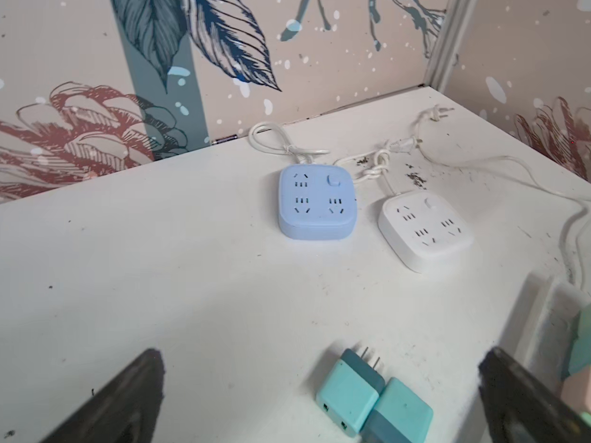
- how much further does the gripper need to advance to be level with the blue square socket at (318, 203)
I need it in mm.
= 284
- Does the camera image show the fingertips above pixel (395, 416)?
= yes
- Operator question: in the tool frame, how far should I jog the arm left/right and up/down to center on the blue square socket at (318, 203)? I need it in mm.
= right 1, down 116
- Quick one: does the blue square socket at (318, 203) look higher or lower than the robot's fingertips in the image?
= higher
